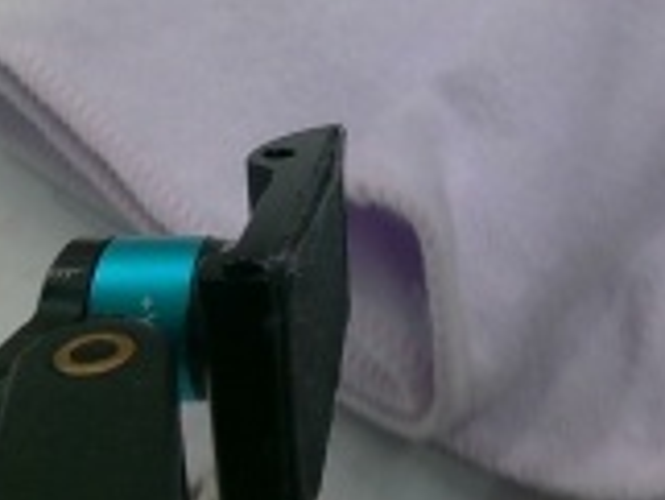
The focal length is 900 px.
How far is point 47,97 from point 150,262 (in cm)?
11.1

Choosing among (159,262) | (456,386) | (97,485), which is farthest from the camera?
(456,386)

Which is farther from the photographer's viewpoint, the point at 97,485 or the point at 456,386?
the point at 456,386

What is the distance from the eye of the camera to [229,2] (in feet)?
0.683

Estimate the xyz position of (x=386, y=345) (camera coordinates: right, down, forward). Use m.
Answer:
(0.010, 0.016, 0.156)

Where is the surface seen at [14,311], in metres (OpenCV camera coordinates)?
(-0.061, 0.011, 0.183)

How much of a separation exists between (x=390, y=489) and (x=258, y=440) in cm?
8.9

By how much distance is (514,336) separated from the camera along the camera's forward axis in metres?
0.154

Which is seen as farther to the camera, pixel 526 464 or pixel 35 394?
pixel 526 464

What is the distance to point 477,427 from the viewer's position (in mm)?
157

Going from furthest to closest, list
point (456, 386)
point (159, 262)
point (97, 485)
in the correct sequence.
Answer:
1. point (456, 386)
2. point (159, 262)
3. point (97, 485)

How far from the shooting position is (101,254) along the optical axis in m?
0.087

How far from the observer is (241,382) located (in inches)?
3.10

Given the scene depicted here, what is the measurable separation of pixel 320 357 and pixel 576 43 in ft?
0.408

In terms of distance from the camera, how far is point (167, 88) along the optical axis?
193mm

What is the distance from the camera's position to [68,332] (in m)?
0.077

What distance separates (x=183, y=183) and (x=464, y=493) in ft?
0.258

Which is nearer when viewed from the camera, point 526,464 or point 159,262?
point 159,262

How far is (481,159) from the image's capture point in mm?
166

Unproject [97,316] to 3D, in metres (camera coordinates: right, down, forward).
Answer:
(-0.020, 0.006, 0.082)

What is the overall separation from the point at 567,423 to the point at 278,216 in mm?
96

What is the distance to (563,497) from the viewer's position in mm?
157
